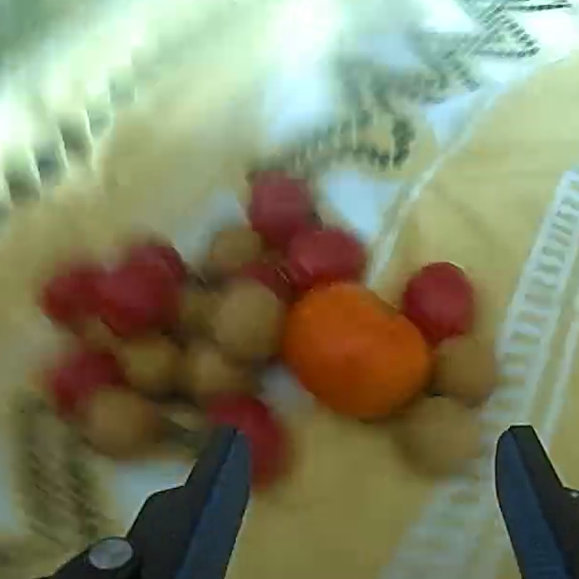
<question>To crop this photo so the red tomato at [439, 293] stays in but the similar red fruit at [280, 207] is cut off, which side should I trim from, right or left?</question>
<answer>left</answer>
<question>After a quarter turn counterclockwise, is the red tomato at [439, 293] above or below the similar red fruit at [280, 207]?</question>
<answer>above</answer>
